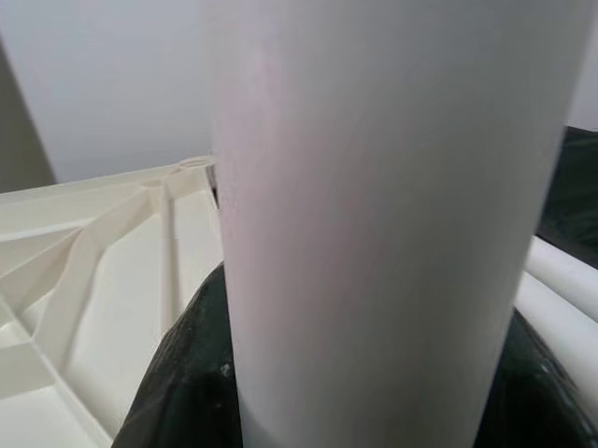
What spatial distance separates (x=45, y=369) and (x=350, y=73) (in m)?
0.235

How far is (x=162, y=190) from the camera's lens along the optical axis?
1.454 feet

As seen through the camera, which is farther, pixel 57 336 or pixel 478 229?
pixel 57 336

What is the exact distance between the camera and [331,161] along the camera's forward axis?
4.7 centimetres

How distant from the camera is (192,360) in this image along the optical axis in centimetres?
5.8

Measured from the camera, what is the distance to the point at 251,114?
1.99 inches

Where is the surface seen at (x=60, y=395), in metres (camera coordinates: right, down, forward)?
(-0.117, 0.087, 0.184)

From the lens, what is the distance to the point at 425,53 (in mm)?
42

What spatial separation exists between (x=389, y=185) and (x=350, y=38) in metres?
0.017

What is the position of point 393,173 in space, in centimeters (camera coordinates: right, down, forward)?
(1.1, -0.5, 4.6)

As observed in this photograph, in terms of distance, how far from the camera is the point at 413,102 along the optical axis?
0.044 metres

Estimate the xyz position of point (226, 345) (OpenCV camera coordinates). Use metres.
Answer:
(-0.012, 0.021, 0.061)

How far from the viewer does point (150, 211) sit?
40.8 centimetres

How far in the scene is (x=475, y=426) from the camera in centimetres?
6.2

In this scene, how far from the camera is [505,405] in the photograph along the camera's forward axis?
6.2 centimetres

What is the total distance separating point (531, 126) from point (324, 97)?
0.028m

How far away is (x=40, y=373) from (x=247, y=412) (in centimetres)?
19.6

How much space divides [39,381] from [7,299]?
121mm

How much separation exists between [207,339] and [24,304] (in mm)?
283

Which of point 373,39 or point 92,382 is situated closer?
point 373,39
